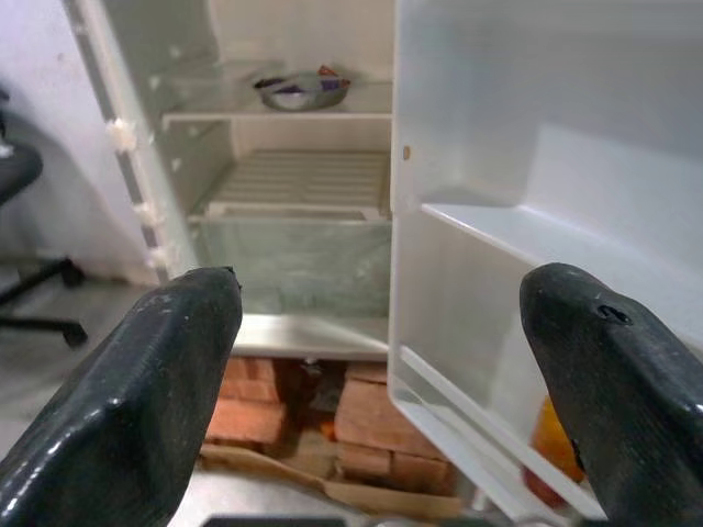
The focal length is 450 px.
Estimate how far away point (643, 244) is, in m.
0.390
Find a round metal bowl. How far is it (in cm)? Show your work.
Location: (299, 89)
Opposite edges: (262, 99), (350, 83)
Size in the image = √((350 − 262)² + (99 − 83)²) = 89 px
Actual size ≈ 14.5 cm
Distance = focal length × actual size ÷ size in the image = 450 × 14.5 ÷ 89 = 73.3 cm
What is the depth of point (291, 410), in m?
0.990
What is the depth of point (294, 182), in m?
0.865
